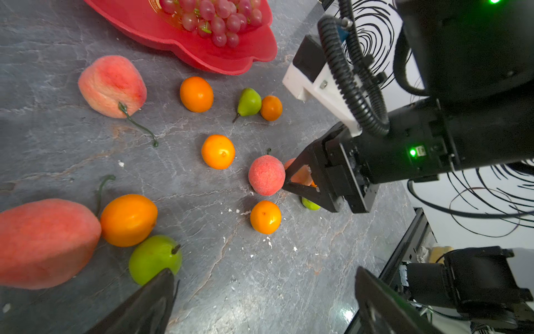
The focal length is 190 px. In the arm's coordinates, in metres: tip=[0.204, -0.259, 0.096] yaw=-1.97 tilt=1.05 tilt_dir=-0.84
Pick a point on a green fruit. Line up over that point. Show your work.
Green fruit: pixel (156, 255)
Spot straight below the gripper: (200, 272)
Error right in the picture ≈ -0.041 m
Error up in the picture ≈ 0.011 m
Picture right, in the arm's axes = (cos(yaw), sin(yaw)) = (cos(-1.97), sin(-1.97)) = (-0.389, -0.921)
Picture up, in the arm's axes = (-sin(yaw), cos(yaw)) = (0.921, -0.389)
Move = error right * picture right + error up * picture up = -0.041 * (-0.389, -0.921) + 0.011 * (0.921, -0.389) = (0.026, 0.033) m
Target = tip + move = (0.204, -0.259) + (0.026, 0.033) = (0.230, -0.226) m
Distance to move = sqrt(0.026^2 + 0.033^2) = 0.042 m
Lined up to begin with (within 0.02 m)? 0.042 >= 0.02, so no
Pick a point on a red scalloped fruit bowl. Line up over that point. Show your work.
Red scalloped fruit bowl: pixel (134, 16)
Spot straight below the gripper: (200, 272)
Error right in the picture ≈ -0.104 m
Error up in the picture ≈ 0.229 m
Picture right, in the arm's axes = (cos(yaw), sin(yaw)) = (cos(-1.97), sin(-1.97)) = (-0.389, -0.921)
Picture up, in the arm's axes = (-sin(yaw), cos(yaw)) = (0.921, -0.389)
Move = error right * picture right + error up * picture up = -0.104 * (-0.389, -0.921) + 0.229 * (0.921, -0.389) = (0.251, 0.007) m
Target = tip + move = (0.204, -0.259) + (0.251, 0.007) = (0.455, -0.252) m
Distance to move = sqrt(0.251^2 + 0.007^2) = 0.251 m
Lined up to begin with (within 0.02 m)? 0.251 >= 0.02, so no
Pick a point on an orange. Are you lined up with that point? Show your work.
Orange: pixel (128, 216)
Spot straight below the gripper: (200, 272)
Error right in the picture ≈ -0.061 m
Error up in the picture ≈ 0.033 m
Picture right, in the arm's axes = (cos(yaw), sin(yaw)) = (cos(-1.97), sin(-1.97)) = (-0.389, -0.921)
Picture up, in the arm's axes = (-sin(yaw), cos(yaw)) = (0.921, -0.389)
Move = error right * picture right + error up * picture up = -0.061 * (-0.389, -0.921) + 0.033 * (0.921, -0.389) = (0.054, 0.043) m
Target = tip + move = (0.204, -0.259) + (0.054, 0.043) = (0.258, -0.216) m
Distance to move = sqrt(0.054^2 + 0.043^2) = 0.069 m
Lined up (within 0.02 m)? 0.069 >= 0.02, so no
